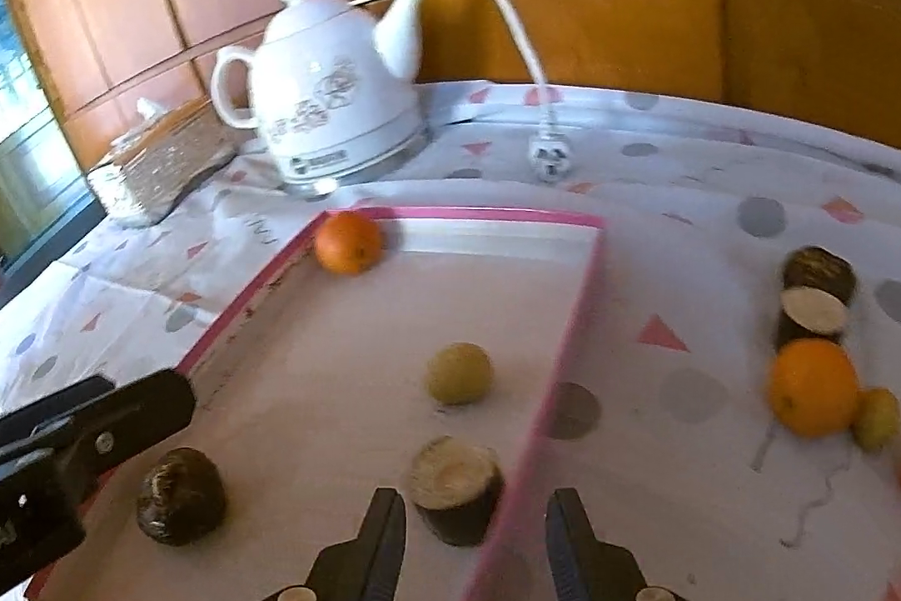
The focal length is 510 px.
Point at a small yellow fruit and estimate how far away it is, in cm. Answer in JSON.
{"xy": [460, 375], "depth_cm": 21.5}
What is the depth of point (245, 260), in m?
0.37
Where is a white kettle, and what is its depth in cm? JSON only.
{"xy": [335, 108], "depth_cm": 37.1}
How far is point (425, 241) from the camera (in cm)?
31.1
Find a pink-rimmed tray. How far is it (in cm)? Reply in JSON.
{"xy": [311, 413], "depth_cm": 23.7}
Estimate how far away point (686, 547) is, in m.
0.16
